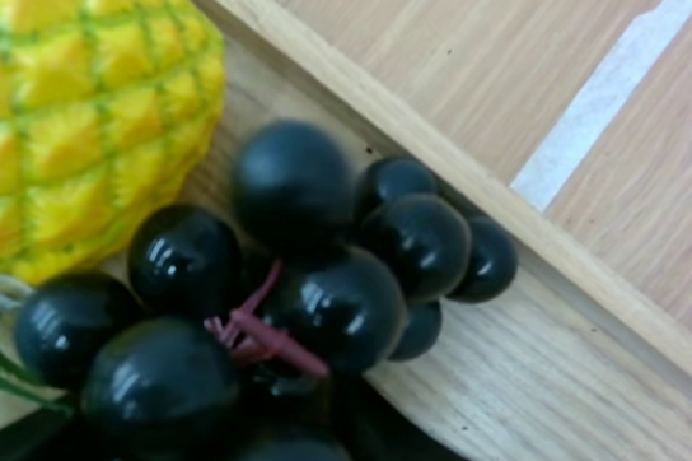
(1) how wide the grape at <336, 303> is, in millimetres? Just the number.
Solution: 23
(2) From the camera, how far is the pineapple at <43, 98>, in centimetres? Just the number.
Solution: 7.7
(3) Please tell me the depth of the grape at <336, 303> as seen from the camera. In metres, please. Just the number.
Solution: 0.078
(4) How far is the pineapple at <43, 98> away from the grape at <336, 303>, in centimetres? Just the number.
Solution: 5.7
